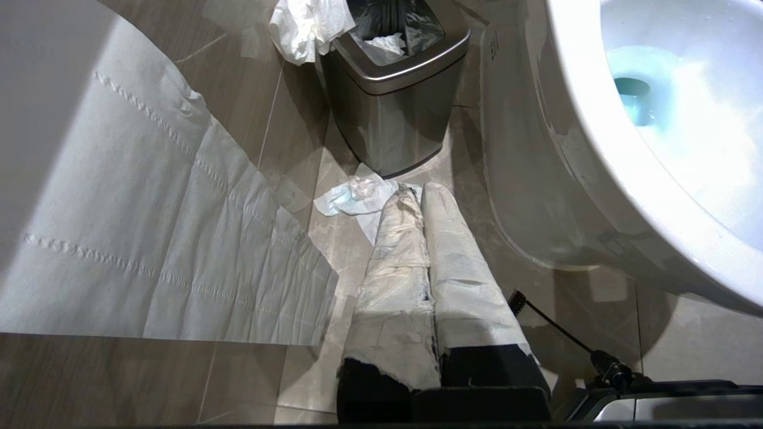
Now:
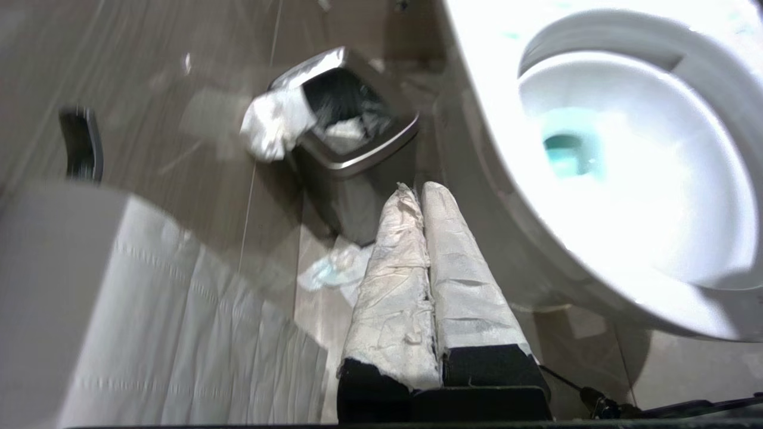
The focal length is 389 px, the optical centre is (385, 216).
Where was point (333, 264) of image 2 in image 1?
[352, 191]
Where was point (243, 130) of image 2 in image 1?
[273, 22]
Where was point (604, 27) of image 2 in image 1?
out of view
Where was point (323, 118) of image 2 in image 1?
[361, 28]
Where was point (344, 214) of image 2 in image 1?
[371, 139]
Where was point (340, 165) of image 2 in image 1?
[374, 79]
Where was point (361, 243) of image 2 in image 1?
[384, 174]
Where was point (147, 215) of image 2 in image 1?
[141, 51]
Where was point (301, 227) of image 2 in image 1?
[323, 150]
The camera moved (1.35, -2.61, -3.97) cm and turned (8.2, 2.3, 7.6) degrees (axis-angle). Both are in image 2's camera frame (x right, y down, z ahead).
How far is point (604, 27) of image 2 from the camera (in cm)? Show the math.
In image 1: out of view, so can't triangulate
Depth ≈ 53.2 cm
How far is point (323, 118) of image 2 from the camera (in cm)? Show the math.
In image 1: (361, 28)
Lens distortion: small
Without the rotation = (361, 28) rotated by (-8.2, -2.3, -7.6) degrees = (327, 97)
Disparity in y = 97 − 118 = -21 px
Pixels from centre = 97 − 216 = -119 px
Depth = (focal length × move down − pixels from centre × move ahead) / disparity = (389 × (-2.61) − (-119) × (-3.97)) / (-21) = (-1015.29 − 472.43) / (-21) = -1487.72 / (-21) = 70.8 cm
